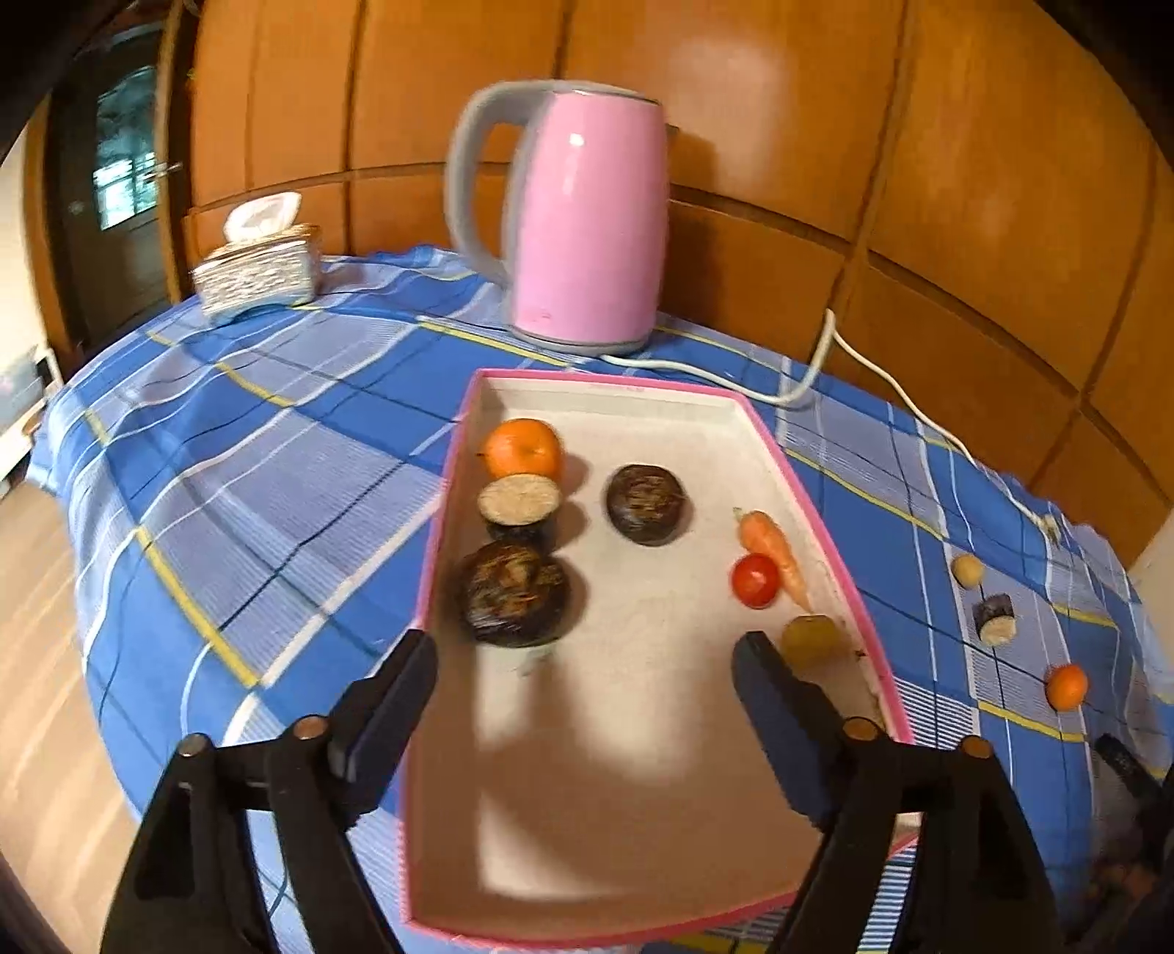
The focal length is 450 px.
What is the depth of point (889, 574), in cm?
24.7
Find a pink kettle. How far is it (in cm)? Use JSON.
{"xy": [585, 223], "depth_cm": 29.9}
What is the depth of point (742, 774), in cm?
14.8
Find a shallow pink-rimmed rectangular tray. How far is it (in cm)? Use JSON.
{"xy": [593, 793], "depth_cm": 14.0}
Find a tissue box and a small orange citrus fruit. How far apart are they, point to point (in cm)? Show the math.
Tissue box: pixel (275, 269), depth ≈ 41.4 cm
Small orange citrus fruit: pixel (523, 445), depth ≈ 22.3 cm
Offset in the image plane ≈ 45.6 cm
Depth offset = 41.4 − 22.3 = 19.1 cm
Total distance = √(offset in the image plane² + depth offset²) = √(45.6² + 19.1²) = 49.4 cm
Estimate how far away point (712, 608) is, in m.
0.20
